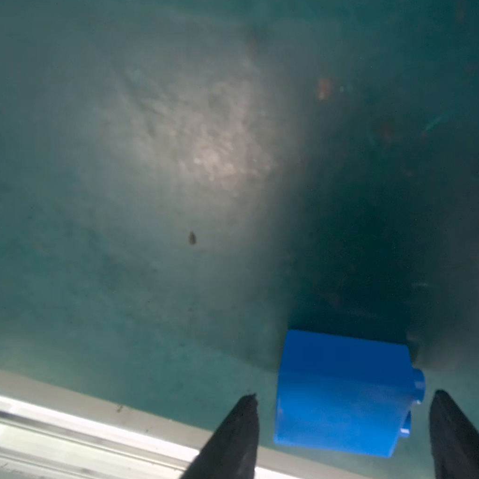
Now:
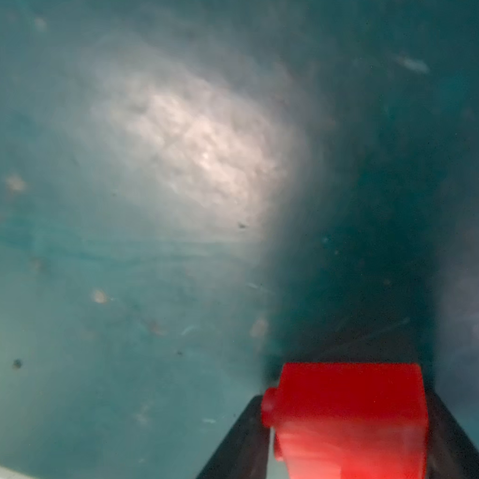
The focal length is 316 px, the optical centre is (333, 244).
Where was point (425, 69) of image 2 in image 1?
out of view
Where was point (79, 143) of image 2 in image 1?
out of view
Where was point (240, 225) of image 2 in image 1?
out of view
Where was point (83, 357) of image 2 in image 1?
[279, 205]
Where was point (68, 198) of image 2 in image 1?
out of view
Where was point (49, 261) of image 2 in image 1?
[268, 35]
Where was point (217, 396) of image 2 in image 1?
[442, 239]
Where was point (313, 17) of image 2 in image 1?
out of view
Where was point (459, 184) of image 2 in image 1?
out of view
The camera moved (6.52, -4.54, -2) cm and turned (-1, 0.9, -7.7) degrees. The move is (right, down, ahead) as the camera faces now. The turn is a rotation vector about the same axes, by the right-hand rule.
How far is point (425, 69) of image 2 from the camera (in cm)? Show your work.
Match in image 1: out of view, so can't triangulate
Estimated depth ≈ 5.5 cm
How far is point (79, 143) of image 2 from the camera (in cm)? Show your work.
Match in image 1: out of view, so can't triangulate
Estimated depth ≈ 6.6 cm
